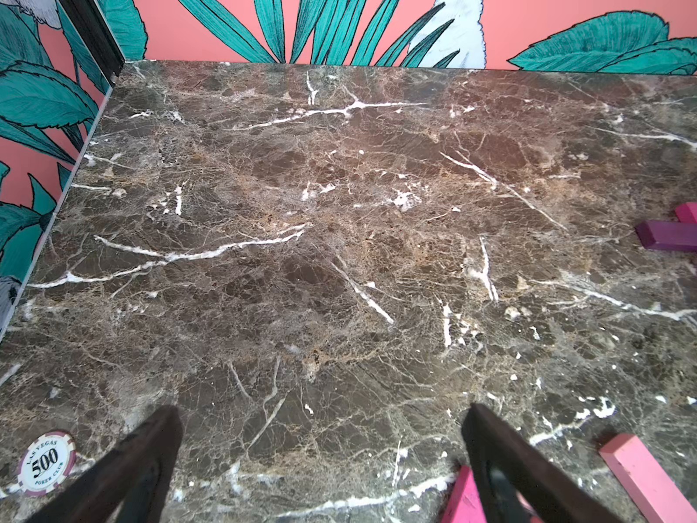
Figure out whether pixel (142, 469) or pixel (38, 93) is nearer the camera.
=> Pixel (142, 469)
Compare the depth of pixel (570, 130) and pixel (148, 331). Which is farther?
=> Pixel (570, 130)
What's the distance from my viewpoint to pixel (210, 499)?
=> ~220mm
